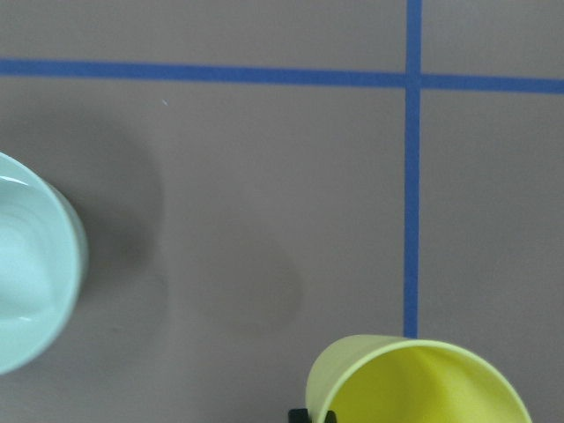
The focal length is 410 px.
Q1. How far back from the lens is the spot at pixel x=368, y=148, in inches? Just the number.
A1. 11.6

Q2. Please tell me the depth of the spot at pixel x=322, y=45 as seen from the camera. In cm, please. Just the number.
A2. 28.9

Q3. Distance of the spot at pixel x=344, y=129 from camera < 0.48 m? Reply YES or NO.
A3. YES.

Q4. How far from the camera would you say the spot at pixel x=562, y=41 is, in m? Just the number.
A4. 0.306

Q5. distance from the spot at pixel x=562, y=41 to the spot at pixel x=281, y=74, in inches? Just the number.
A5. 8.5

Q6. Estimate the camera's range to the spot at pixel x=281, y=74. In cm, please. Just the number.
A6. 28.7

